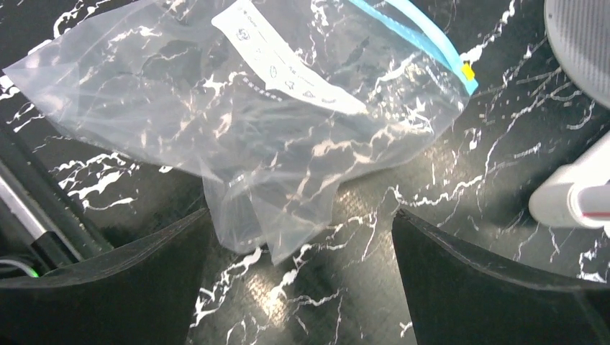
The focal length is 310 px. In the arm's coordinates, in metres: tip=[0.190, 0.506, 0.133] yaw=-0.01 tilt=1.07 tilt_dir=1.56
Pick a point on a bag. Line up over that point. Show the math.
Bag: pixel (183, 62)
Going straight down, the gripper lands at: (302, 224)
Offset right in the image ≈ -0.107 m
Offset up in the image ≈ 0.145 m
Image right, in the arm's axes = (cos(yaw), sin(yaw)) = (cos(-0.01), sin(-0.01)) = (1.000, -0.010)
Image up, in the arm's axes = (-sin(yaw), cos(yaw)) = (0.010, 1.000)
Move = offset right * image right + offset up * image up = -0.107 * (1.000, -0.010) + 0.145 * (0.010, 1.000) = (-0.106, 0.146) m
Target = tip + move = (0.190, 0.506) + (-0.106, 0.146) = (0.084, 0.652) m
Length of the move = sqrt((-0.106)^2 + 0.146^2) = 0.180 m
Lined up already (within 0.02 m)? 0.180 >= 0.02, so no
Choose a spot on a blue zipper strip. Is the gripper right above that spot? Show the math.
Blue zipper strip: pixel (433, 43)
Going straight down, the gripper lands at: (302, 224)
Offset right in the image ≈ 0.114 m
Offset up in the image ≈ 0.153 m
Image right, in the arm's axes = (cos(yaw), sin(yaw)) = (cos(-0.01), sin(-0.01)) = (1.000, -0.010)
Image up, in the arm's axes = (-sin(yaw), cos(yaw)) = (0.010, 1.000)
Move = offset right * image right + offset up * image up = 0.114 * (1.000, -0.010) + 0.153 * (0.010, 1.000) = (0.116, 0.152) m
Target = tip + move = (0.190, 0.506) + (0.116, 0.152) = (0.306, 0.658) m
Length of the move = sqrt(0.116^2 + 0.152^2) = 0.191 m
Lined up (within 0.02 m)? 0.191 >= 0.02, so no
